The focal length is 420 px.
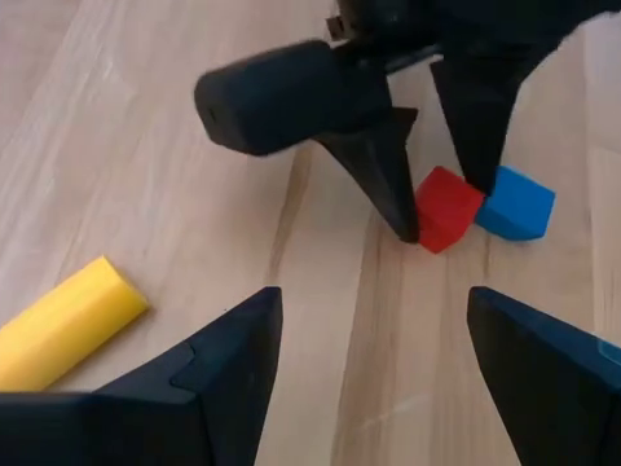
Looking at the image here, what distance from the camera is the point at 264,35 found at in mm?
258

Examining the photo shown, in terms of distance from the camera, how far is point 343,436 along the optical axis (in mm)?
192

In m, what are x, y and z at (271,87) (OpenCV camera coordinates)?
(-0.012, -0.044, 0.127)

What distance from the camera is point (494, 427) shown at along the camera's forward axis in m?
0.203

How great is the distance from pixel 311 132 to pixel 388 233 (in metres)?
0.106

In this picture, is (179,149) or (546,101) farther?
(546,101)

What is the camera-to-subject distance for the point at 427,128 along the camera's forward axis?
0.834 feet

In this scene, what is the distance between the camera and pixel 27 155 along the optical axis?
0.698 ft

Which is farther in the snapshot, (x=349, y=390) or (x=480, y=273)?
(x=480, y=273)

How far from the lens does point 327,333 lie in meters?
0.206

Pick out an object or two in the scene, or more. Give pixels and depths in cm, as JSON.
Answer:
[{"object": "red cube", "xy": [446, 206], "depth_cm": 20.5}, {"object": "blue cube", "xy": [518, 205], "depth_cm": 22.1}, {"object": "yellow cylinder", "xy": [52, 322], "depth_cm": 16.5}]

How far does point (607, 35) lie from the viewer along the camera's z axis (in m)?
0.307

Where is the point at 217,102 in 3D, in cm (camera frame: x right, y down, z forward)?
(-3.0, -4.2, 13.8)

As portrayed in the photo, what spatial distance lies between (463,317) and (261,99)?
158 mm

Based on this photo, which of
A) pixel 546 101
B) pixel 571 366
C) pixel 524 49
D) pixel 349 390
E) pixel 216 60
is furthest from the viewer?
pixel 546 101

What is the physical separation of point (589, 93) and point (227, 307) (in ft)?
0.935

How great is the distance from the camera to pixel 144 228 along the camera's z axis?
0.210m

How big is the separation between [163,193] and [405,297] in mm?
136
